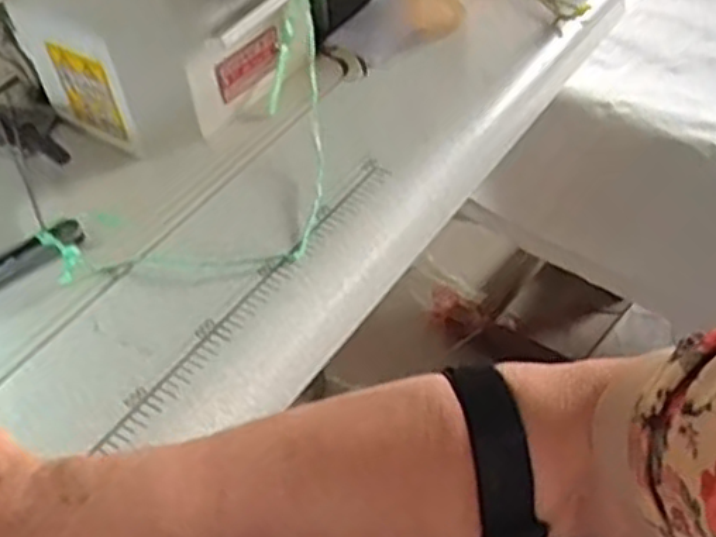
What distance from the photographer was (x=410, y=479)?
0.308 m

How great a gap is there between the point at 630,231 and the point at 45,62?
0.460 m

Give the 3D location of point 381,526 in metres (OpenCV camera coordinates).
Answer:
(0.008, 0.095, 0.309)

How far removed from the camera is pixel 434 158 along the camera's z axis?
1.708 feet

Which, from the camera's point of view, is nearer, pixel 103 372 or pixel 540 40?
pixel 103 372

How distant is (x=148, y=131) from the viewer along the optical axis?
524mm

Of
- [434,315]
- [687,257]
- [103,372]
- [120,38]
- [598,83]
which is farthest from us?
[434,315]

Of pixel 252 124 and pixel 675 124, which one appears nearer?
pixel 252 124

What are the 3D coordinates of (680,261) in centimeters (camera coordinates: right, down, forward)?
(27.6, -0.7, 71.2)

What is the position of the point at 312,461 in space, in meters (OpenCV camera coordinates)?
(-0.016, 0.070, 0.308)

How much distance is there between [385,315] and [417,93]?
0.677 metres

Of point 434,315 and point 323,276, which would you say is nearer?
point 323,276

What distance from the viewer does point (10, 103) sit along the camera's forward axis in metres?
0.566

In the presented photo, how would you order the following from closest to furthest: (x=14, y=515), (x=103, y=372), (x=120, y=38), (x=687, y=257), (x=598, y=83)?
(x=14, y=515) < (x=103, y=372) < (x=120, y=38) < (x=687, y=257) < (x=598, y=83)

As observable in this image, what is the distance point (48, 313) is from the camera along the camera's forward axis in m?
0.455

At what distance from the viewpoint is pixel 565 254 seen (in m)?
0.745

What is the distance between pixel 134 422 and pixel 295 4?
276 mm

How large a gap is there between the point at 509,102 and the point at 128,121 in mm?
226

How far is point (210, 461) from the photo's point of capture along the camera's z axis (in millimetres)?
310

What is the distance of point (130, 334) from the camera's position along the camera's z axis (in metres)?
0.444

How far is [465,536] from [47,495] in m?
0.147

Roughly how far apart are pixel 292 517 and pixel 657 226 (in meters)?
0.518

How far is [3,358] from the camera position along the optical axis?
0.438 metres
